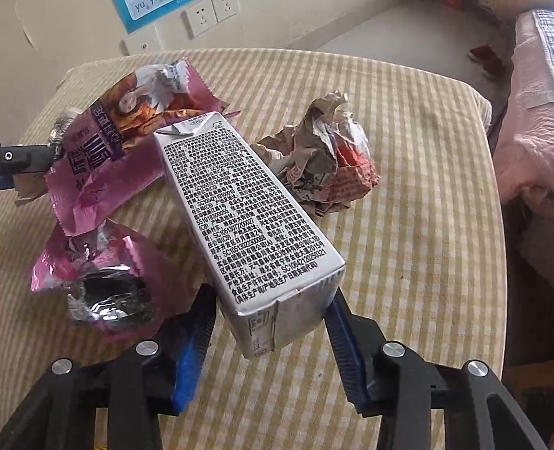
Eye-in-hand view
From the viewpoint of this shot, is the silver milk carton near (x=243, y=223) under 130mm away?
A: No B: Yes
B: Yes
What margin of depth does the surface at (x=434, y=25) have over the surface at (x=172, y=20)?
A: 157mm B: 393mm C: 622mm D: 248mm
C: 622mm
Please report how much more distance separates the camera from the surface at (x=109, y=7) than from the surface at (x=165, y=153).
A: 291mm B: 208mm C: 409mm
A: 291mm
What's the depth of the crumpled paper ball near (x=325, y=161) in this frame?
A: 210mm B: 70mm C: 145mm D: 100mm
C: 145mm
